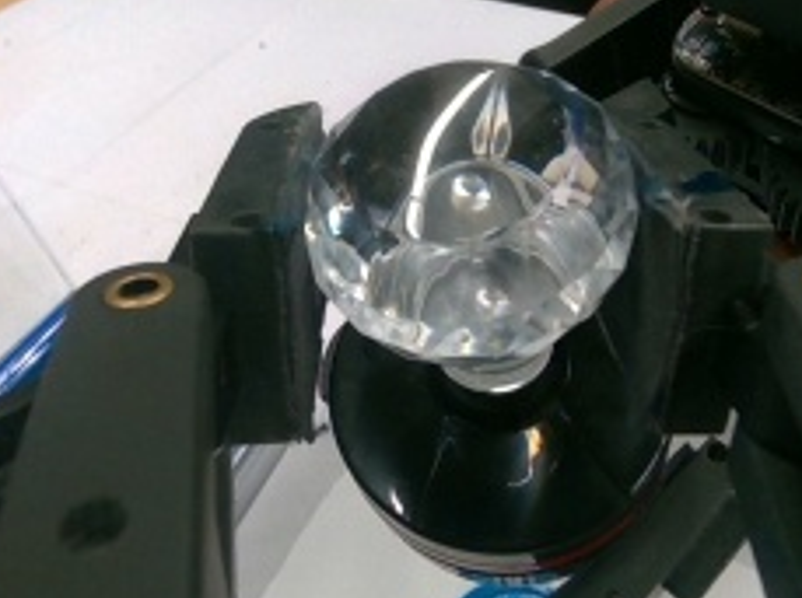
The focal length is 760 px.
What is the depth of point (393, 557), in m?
0.21
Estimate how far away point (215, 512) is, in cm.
5.8
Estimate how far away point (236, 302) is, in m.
0.08
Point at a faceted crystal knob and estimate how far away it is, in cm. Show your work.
Position in the image: (471, 180)
Edges: (351, 323), (591, 103)
Size in the image = √((591 - 351)² + (323 - 103)²) = 326 px
True size ≈ 4.1 cm
Distance from the camera = focal length × true size / size in the image = 760 × 4.1 / 326 = 9.6 cm
